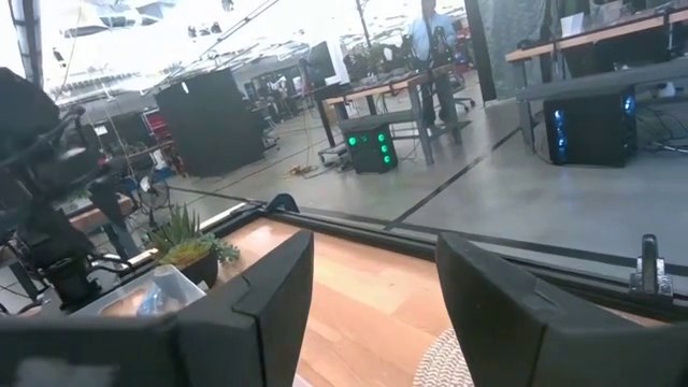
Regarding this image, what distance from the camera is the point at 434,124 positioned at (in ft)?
13.469

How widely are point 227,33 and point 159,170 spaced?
1.983m

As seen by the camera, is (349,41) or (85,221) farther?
(349,41)

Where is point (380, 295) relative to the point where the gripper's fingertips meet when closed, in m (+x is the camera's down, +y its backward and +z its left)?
(0.104, -0.307, -0.034)

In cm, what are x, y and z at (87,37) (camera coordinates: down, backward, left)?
(-181.4, -398.5, 296.2)

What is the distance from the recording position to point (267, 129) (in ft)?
15.956

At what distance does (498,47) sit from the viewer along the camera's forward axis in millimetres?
4138

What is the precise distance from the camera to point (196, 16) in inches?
171.97

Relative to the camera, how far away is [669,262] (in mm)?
1564

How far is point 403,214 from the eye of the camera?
8.703ft

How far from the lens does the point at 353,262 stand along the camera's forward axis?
1.656ft

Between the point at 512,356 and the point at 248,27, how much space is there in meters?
5.177

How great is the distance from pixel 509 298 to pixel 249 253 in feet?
2.042

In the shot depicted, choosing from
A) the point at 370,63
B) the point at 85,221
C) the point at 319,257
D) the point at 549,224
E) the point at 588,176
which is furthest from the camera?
the point at 370,63

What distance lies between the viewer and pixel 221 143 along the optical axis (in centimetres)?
464.2

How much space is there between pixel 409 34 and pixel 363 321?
3990 millimetres

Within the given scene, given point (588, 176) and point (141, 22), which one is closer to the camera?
point (588, 176)

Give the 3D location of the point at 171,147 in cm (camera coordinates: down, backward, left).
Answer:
(-58.6, -444.7, 220.4)

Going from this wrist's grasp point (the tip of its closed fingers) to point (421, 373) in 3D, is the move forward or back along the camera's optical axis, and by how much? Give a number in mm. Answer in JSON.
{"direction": "forward", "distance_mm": 183}

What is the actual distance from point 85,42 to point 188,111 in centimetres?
130.7

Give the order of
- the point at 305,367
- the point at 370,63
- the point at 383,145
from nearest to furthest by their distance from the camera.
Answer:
the point at 305,367 < the point at 383,145 < the point at 370,63

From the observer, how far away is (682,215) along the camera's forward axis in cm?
183.2

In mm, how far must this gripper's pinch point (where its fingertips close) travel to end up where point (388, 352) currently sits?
259

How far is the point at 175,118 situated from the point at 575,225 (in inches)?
172.59

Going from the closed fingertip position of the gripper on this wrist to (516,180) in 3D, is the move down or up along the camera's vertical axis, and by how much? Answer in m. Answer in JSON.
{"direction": "up", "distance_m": 0.125}

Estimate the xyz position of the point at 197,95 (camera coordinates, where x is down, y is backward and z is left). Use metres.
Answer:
(-1.263, -4.445, 1.871)
